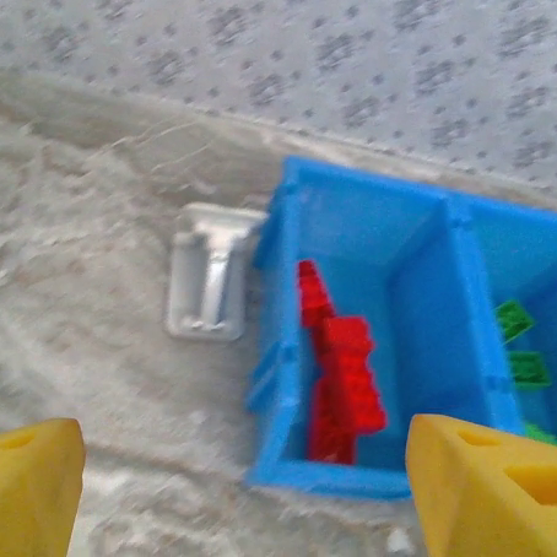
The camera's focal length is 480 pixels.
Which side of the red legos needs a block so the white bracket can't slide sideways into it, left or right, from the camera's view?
left
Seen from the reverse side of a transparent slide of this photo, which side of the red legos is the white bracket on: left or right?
right
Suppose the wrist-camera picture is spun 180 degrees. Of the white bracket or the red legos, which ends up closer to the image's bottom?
the white bracket
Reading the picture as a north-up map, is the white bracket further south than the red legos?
no
